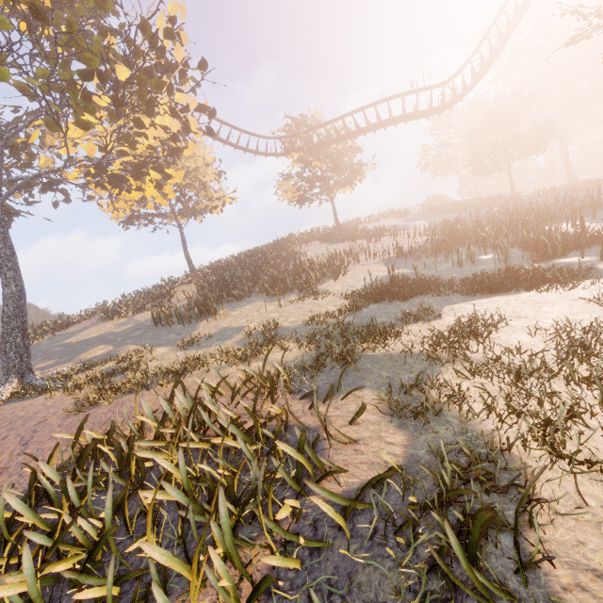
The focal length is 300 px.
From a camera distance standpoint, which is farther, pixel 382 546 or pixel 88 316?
pixel 88 316

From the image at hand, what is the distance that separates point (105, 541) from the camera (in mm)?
2986

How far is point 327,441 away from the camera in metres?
4.42

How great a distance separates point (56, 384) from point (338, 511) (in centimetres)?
1034

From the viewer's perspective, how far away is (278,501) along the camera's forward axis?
335cm

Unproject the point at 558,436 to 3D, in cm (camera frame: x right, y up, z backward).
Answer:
(292, -154, -343)

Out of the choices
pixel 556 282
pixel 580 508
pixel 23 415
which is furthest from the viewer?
pixel 556 282

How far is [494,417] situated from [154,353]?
35.4 feet

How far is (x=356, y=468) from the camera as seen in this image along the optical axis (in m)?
3.77

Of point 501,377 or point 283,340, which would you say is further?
point 283,340

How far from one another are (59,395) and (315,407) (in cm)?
875

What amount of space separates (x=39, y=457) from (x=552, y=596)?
24.8 ft

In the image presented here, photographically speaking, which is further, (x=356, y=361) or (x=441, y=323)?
(x=441, y=323)

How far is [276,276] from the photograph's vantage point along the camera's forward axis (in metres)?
19.6

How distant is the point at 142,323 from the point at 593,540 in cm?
1886

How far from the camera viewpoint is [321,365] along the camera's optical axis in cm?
674

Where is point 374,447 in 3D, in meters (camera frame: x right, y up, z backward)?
(0.99, -1.97, -4.09)

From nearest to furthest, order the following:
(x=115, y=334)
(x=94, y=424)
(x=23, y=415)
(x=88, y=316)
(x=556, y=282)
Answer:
(x=94, y=424) < (x=23, y=415) < (x=556, y=282) < (x=115, y=334) < (x=88, y=316)

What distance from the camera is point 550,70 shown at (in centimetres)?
3544

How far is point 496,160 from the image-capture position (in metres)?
39.3

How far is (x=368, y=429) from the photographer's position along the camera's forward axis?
4.39 m

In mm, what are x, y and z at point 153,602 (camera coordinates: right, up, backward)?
(-1318, -2674, -2678)

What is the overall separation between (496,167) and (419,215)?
1212 cm
